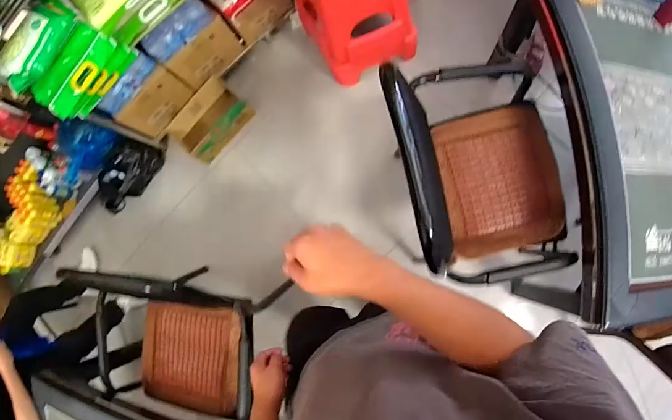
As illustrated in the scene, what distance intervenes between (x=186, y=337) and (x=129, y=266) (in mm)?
839

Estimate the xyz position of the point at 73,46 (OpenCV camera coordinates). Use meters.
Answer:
(-0.735, -0.514, 0.850)

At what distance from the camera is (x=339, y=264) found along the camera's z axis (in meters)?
0.46

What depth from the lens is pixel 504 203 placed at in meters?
1.00

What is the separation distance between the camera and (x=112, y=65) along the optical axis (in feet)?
3.19

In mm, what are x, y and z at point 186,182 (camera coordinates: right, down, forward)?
(-649, -126, 1573)

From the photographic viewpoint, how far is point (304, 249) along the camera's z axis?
0.48 meters

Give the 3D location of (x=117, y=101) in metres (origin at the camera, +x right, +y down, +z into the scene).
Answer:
(-0.810, -0.437, 1.238)

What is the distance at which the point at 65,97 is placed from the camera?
90.8cm

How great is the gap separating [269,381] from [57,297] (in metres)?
1.39

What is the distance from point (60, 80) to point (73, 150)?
1.880 feet

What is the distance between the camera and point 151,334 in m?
1.09

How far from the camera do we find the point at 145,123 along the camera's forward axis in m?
1.45

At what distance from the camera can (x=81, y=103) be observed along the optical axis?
96.5 cm

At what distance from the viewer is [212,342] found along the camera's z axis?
42.00 inches

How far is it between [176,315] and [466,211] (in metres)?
0.93
